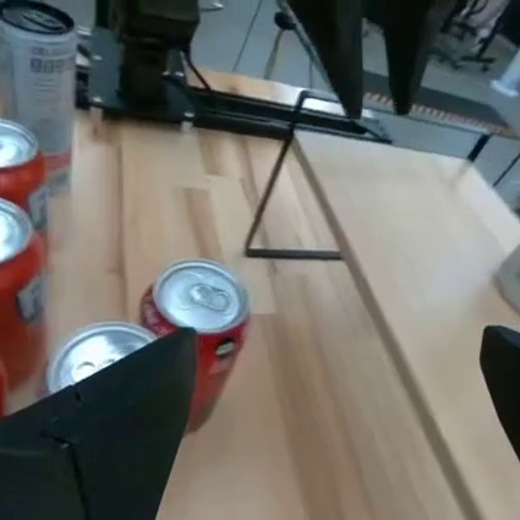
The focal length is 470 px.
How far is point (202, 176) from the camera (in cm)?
54.5
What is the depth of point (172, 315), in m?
0.252
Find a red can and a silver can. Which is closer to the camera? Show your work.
Red can: pixel (194, 298), depth ≈ 26.6 cm
Silver can: pixel (33, 28), depth ≈ 35.2 cm
Compare the depths: 26.6 < 35.2
Closer to the camera: red can
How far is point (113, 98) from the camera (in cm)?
55.2
